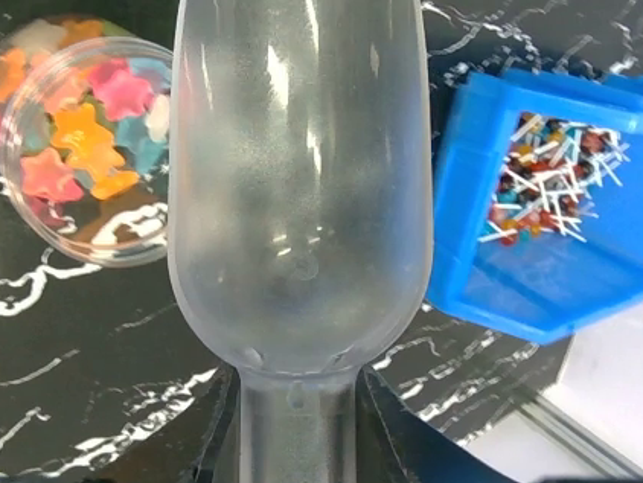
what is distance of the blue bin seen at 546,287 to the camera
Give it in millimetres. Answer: 445 mm.
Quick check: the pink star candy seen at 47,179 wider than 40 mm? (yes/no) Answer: No.
